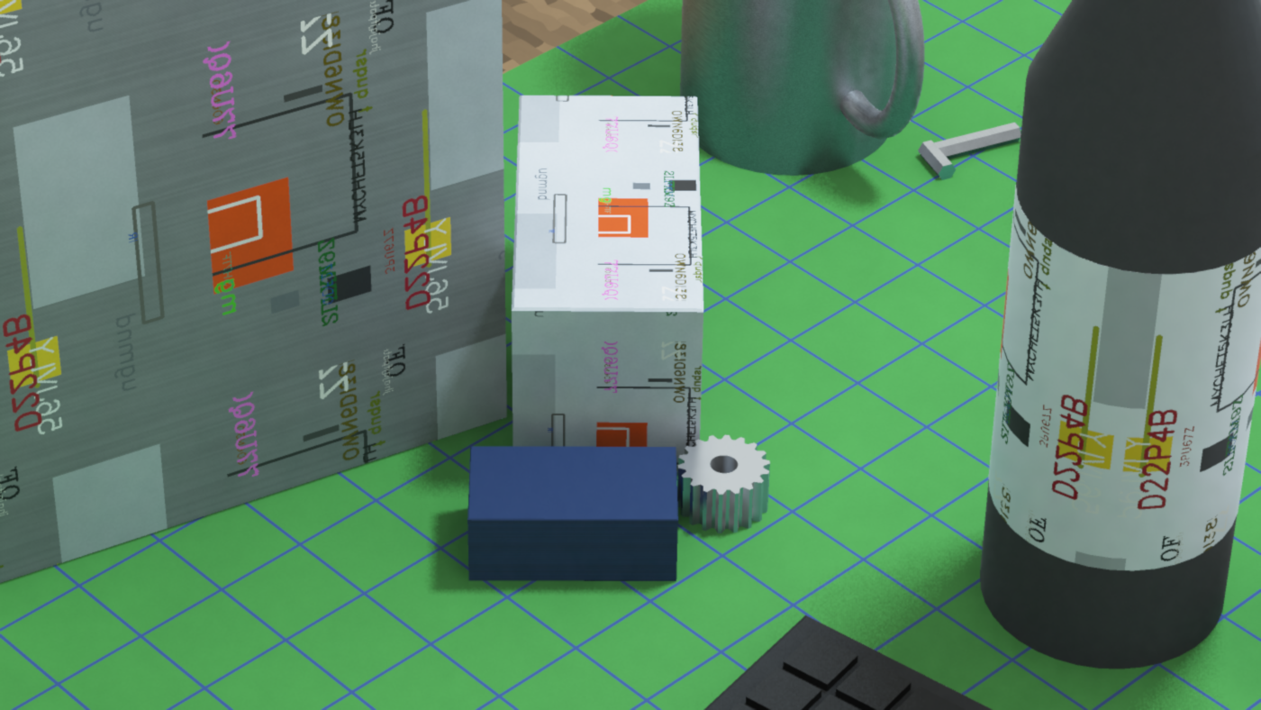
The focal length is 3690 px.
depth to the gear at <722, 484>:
116.0 centimetres
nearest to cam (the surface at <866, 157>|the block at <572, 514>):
The block at <572, 514>
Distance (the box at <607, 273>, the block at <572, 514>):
8.0 centimetres
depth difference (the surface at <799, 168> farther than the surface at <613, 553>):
17.7 centimetres
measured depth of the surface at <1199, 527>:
109.2 centimetres
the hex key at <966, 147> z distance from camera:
132.7 centimetres
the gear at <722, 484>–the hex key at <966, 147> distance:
22.3 centimetres
